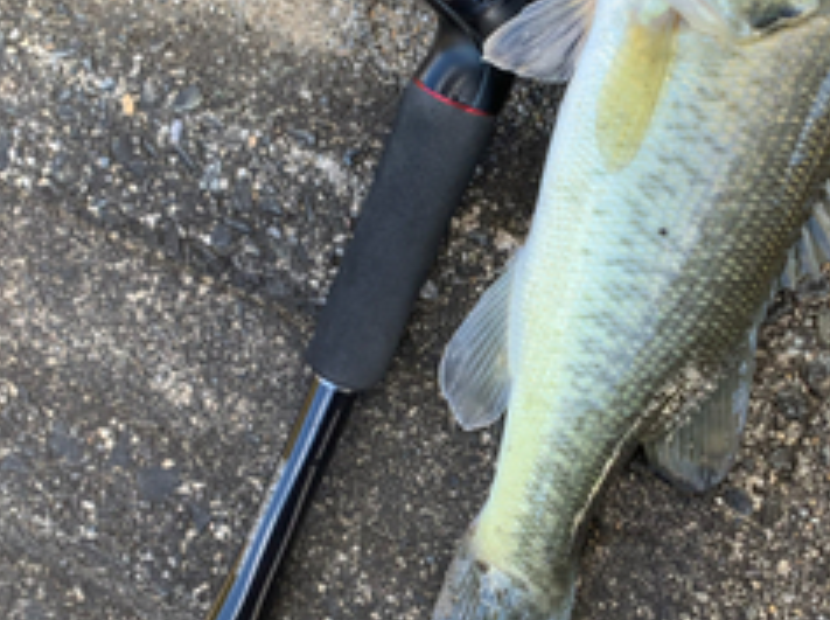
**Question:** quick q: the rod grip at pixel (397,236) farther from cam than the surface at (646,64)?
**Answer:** Yes.

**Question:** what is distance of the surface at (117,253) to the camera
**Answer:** 16.6 inches.

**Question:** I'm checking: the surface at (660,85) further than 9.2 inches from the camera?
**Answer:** Yes.

